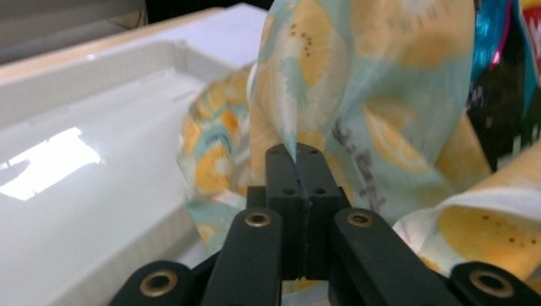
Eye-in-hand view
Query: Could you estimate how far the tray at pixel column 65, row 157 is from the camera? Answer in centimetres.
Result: 25.1 centimeters
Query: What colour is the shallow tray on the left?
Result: White
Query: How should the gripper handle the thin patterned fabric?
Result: Pinch a fold of it gently between the fingertips and lift slowly so it doesn't snag or slip.
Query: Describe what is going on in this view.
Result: A black gripper reaches in from the bottom of the view, with its fingers close together at a piece of soft, crumpled material printed with fruit shapes and some lettering. A shallow, shiny container sits to the left, and some colourful glossy packaging is partly visible at the right edge.
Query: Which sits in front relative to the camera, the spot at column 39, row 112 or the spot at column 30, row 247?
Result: the spot at column 30, row 247
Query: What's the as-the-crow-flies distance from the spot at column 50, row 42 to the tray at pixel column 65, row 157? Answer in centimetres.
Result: 187.9 centimeters
